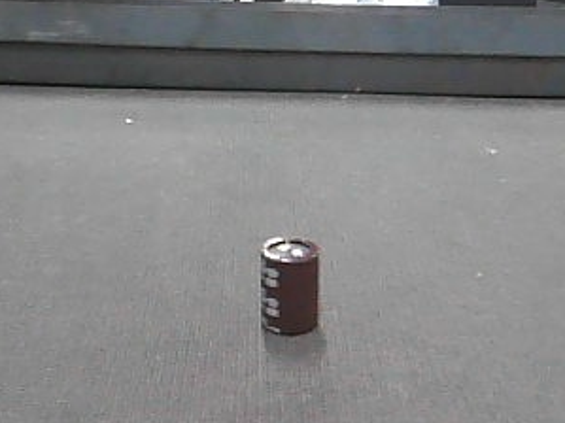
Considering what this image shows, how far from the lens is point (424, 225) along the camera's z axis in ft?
1.971

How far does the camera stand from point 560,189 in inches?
26.42

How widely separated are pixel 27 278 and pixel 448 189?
0.305 meters

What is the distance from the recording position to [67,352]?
441 mm

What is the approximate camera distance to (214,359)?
43.8 cm

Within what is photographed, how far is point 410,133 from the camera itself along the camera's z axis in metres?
0.788

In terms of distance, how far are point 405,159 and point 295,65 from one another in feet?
0.695

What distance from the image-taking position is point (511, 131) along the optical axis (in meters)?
0.802

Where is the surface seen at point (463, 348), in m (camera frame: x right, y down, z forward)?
(0.088, 0.067, 0.454)

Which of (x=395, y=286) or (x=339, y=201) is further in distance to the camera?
(x=339, y=201)

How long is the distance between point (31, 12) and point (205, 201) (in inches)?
14.28

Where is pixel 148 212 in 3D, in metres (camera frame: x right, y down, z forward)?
(-0.088, 0.001, 0.609)

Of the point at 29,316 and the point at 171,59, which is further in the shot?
the point at 171,59

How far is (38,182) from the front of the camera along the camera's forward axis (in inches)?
25.78

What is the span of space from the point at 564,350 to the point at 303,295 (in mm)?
131

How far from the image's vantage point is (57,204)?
0.615 m

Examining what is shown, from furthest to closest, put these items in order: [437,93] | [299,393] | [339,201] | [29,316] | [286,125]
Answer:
[437,93], [286,125], [339,201], [29,316], [299,393]

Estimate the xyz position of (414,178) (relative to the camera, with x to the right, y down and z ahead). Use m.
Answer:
(0.097, -0.024, 0.686)

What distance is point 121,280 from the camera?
1.690 ft

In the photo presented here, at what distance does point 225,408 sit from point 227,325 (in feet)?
0.244

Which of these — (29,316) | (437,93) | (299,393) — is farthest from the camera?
(437,93)

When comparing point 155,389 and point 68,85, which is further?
point 68,85

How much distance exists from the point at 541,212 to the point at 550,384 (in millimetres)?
225
